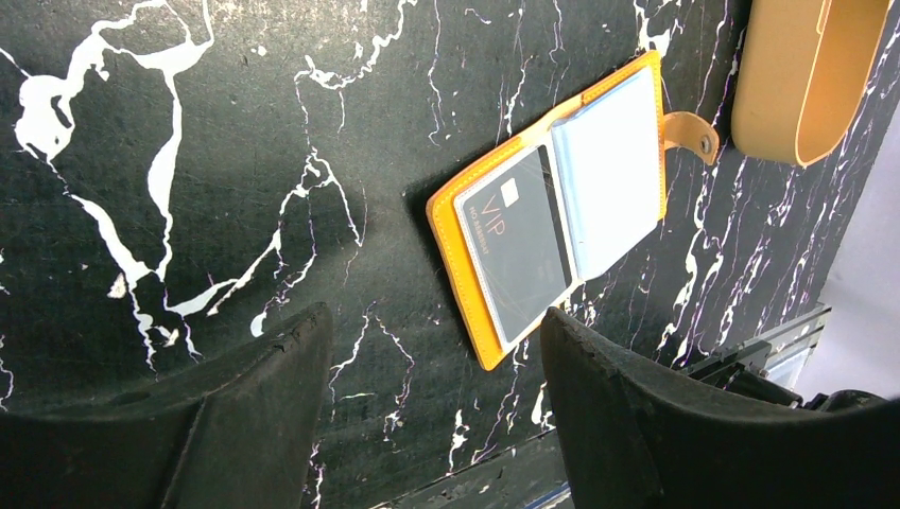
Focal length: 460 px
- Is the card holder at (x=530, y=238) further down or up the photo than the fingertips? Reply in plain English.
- In the photo, the card holder at (x=530, y=238) appears further up.
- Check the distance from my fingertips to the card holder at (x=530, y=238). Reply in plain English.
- The fingertips are 8.7 centimeters from the card holder at (x=530, y=238).
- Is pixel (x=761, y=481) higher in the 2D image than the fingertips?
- No.
